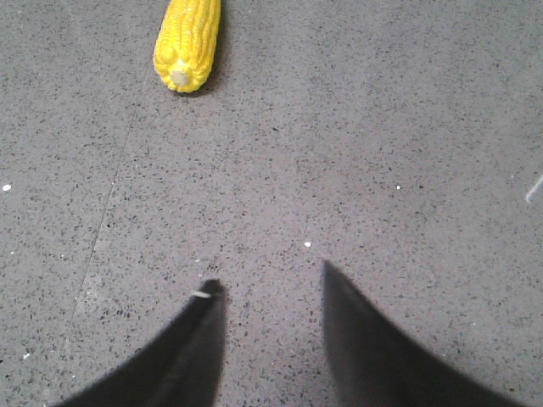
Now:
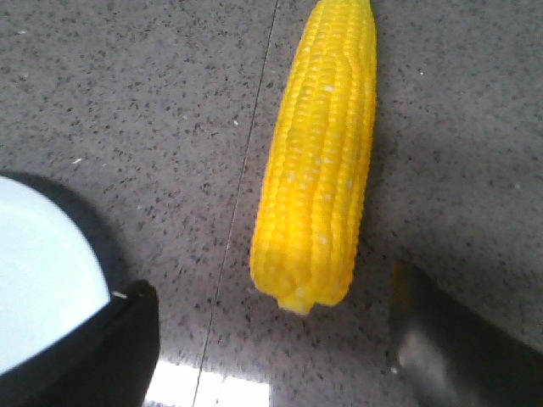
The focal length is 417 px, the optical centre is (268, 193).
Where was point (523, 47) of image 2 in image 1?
[303, 0]
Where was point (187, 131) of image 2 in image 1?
[120, 40]
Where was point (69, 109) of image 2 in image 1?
[50, 37]
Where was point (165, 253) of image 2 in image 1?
[106, 88]
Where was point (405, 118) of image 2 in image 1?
[243, 28]
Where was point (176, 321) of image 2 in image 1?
[113, 115]
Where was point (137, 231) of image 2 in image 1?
[89, 80]
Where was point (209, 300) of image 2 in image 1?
[133, 104]
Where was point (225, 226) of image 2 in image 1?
[143, 75]
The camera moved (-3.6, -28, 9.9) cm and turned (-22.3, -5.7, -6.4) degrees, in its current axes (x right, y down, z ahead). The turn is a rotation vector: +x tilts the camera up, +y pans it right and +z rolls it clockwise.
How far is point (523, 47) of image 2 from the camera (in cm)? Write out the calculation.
Same point in image 1: (303, 0)
Lens distortion: small
With the camera's turn undone = (303, 0) rotated by (22.3, 5.7, 6.4) degrees = (405, -253)
Disparity in y = -253 − 47 = -300 px
Pixels from centre = -253 − 193 = -446 px
Depth = (focal length × move down − pixels from centre × move ahead) / disparity = (417 × (-28) − (-446) × 9.9) / (-300) = (-11676 − (-4415.4)) / (-300) = -7260.6 / (-300) = 24.2 cm
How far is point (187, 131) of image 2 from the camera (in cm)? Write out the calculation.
Same point in image 1: (120, 40)
Lens distortion: small
With the camera's turn undone = (120, 40) rotated by (22.3, 5.7, 6.4) degrees = (165, -197)
Disparity in y = -197 − 131 = -328 px
Pixels from centre = -197 − 193 = -390 px
Depth = (focal length × move down − pixels from centre × move ahead) / disparity = (417 × (-28) − (-390) × 9.9) / (-328) = (-11676 − (-3861)) / (-328) = -7815 / (-328) = 23.8 cm
